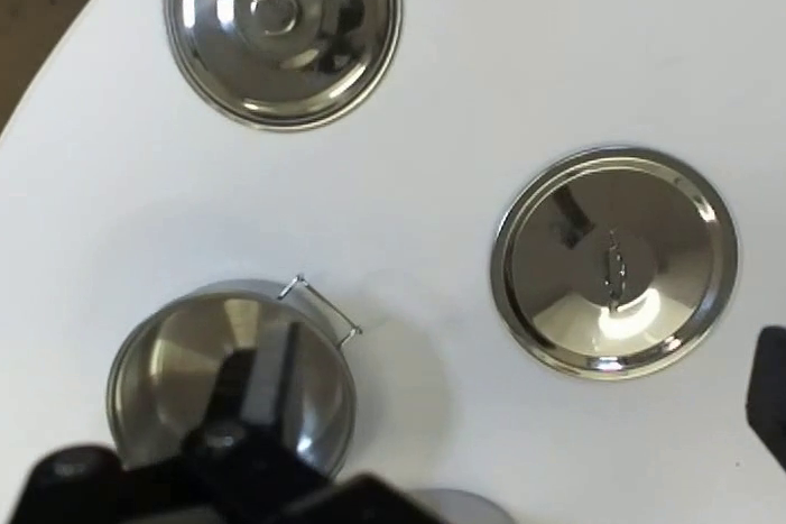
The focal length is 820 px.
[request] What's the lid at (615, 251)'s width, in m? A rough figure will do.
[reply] 0.10 m.
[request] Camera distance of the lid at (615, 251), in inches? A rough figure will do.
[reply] 14 in.
